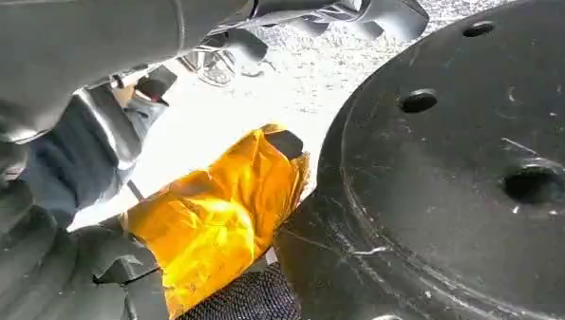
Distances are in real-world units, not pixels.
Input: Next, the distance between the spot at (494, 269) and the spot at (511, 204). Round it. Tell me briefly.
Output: Best guess: 0.01 m.
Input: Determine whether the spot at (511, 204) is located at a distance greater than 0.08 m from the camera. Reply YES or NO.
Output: NO
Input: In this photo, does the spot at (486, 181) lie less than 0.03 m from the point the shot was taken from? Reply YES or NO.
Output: NO
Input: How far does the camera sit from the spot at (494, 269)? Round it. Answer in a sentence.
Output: That's 0.06 m.
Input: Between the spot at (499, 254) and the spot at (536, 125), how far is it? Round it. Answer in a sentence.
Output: My estimate is 0.03 m.
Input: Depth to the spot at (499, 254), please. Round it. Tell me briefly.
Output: 0.06 m.
